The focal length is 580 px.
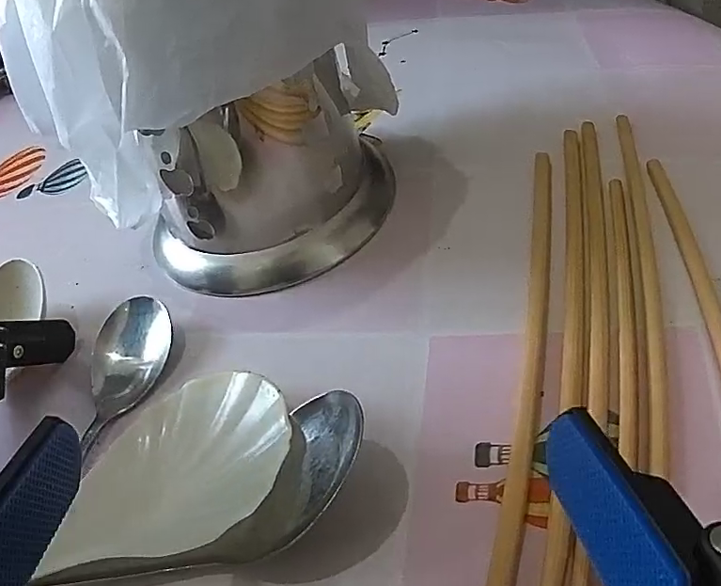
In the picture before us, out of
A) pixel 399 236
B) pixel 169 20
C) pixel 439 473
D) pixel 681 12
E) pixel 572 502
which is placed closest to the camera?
pixel 572 502

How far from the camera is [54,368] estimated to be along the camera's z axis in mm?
227

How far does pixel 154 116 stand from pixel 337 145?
0.09 metres

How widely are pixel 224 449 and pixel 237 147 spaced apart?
0.352ft

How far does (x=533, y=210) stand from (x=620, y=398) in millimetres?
99

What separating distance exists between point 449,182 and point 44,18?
0.606 feet

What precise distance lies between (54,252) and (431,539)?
0.834 ft

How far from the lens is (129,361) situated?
213mm

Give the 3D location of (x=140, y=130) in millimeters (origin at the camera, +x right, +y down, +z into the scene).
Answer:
(-71, -53, 174)

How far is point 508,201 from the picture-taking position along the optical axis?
246 mm

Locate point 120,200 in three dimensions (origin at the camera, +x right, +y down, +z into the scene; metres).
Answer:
(-0.087, -0.033, 0.195)

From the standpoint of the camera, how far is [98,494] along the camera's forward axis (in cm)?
17.9

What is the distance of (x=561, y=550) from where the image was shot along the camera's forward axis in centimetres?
13.8

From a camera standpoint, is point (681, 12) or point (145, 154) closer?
point (145, 154)

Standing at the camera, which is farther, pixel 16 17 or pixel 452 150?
pixel 452 150

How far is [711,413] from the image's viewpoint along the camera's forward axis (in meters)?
0.16

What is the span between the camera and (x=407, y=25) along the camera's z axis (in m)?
0.40

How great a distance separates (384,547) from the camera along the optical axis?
15.4 centimetres

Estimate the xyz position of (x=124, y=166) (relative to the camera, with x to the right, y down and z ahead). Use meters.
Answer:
(-0.079, -0.042, 0.179)

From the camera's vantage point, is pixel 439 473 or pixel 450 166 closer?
pixel 439 473

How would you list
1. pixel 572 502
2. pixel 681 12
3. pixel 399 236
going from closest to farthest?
pixel 572 502, pixel 399 236, pixel 681 12

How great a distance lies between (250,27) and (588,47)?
0.27 metres

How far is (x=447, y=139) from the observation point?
28.8 cm
